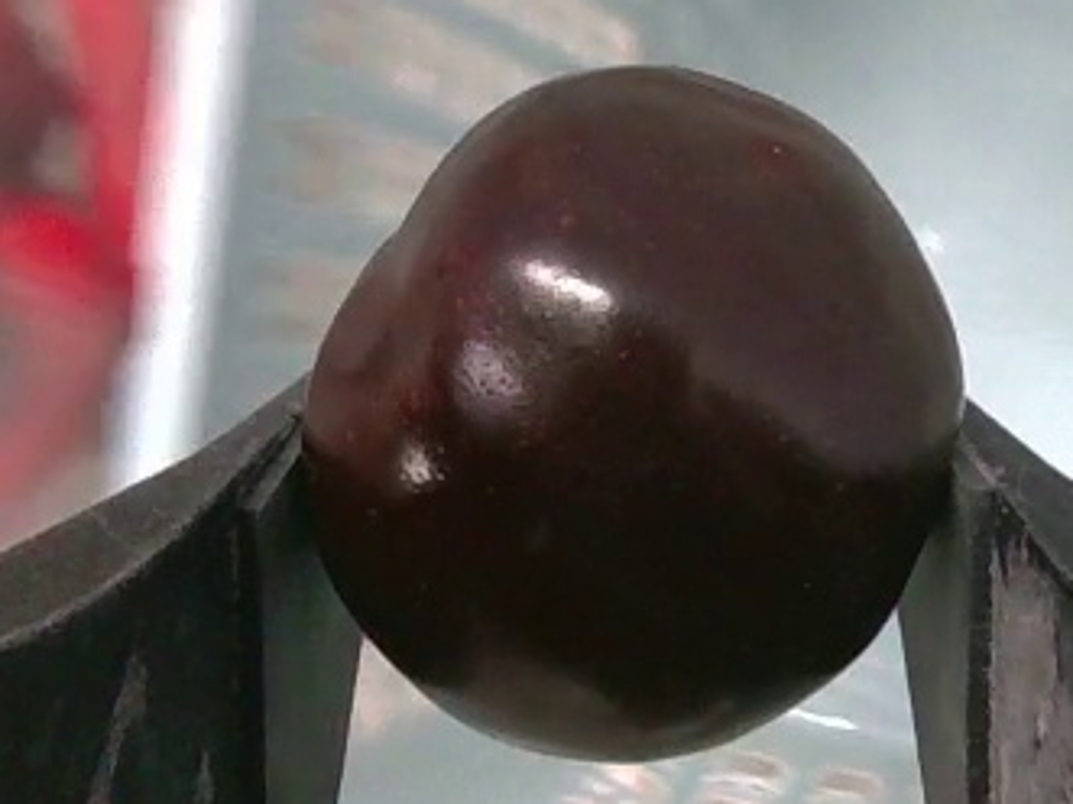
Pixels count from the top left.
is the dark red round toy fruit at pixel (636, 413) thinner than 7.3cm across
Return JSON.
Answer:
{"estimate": true}
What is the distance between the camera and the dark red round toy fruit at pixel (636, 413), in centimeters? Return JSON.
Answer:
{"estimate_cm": 9.9}
